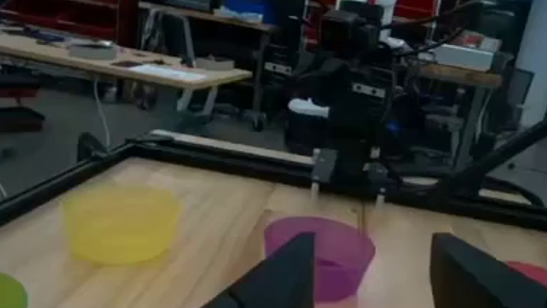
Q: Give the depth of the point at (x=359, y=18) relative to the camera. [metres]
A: about 0.595m
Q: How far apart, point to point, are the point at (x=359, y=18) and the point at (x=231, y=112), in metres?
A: about 3.597m
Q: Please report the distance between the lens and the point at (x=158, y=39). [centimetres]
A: about 355.2cm
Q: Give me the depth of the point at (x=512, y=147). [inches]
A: about 28.8in
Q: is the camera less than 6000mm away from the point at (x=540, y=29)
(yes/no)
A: yes
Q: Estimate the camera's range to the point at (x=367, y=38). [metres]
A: about 0.603m
